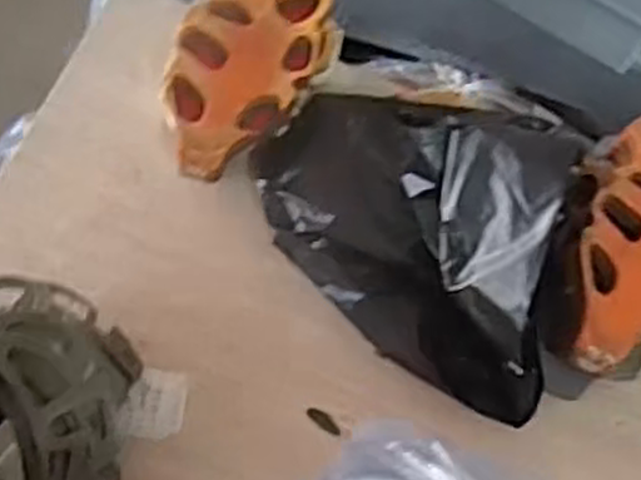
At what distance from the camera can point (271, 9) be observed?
0.74 metres

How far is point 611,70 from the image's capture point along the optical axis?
1.39 m

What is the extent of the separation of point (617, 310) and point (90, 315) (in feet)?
1.22

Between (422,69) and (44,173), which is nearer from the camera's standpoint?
(44,173)

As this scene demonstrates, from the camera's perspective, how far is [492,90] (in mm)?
1455

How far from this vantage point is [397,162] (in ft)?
2.32

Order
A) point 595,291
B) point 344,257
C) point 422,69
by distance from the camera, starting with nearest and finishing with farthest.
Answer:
point 595,291 → point 344,257 → point 422,69

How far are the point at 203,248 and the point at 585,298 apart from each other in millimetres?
285

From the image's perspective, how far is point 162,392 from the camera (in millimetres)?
684

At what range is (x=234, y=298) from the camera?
71.8 cm

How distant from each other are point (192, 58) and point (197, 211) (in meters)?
0.12

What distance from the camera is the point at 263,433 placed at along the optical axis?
68.7cm

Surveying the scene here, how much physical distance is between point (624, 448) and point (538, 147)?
0.24m

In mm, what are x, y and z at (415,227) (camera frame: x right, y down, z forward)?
(68, -9, 689)

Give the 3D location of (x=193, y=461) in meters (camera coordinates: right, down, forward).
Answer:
(-0.092, 0.160, 0.674)

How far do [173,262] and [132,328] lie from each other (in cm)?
6.1

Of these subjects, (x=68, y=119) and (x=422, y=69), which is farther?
(x=422, y=69)

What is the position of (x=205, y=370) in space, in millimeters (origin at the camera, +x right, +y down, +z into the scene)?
(-86, 97, 699)

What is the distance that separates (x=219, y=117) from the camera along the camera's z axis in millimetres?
703

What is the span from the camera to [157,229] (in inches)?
28.95

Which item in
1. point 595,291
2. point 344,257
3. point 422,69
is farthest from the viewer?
point 422,69

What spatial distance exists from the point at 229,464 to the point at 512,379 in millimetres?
213

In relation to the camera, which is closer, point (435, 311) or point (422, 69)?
point (435, 311)
